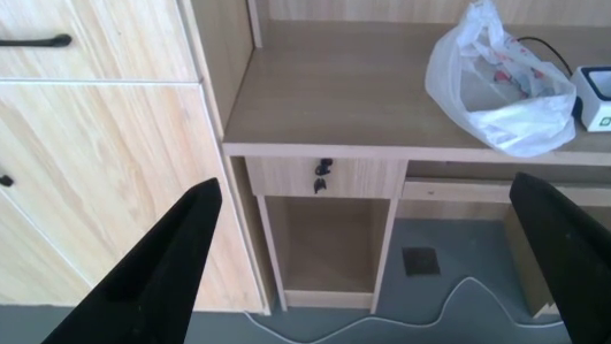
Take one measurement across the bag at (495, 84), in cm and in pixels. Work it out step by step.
True size: about 28.5 cm
Endpoints: (446, 34), (556, 146)
Apparent size = sqrt((556 - 446)^2 + (146 - 34)^2) = 157 px
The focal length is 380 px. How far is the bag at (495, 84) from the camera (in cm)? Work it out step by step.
Distance = focal length * true size / apparent size = 380 * 28.5 / 157 = 69.0 cm
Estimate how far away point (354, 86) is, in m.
0.740
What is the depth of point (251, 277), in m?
0.933
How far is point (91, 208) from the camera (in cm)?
74.6
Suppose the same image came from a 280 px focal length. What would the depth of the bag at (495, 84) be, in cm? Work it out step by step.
Distance = focal length * true size / apparent size = 280 * 28.5 / 157 = 50.8 cm
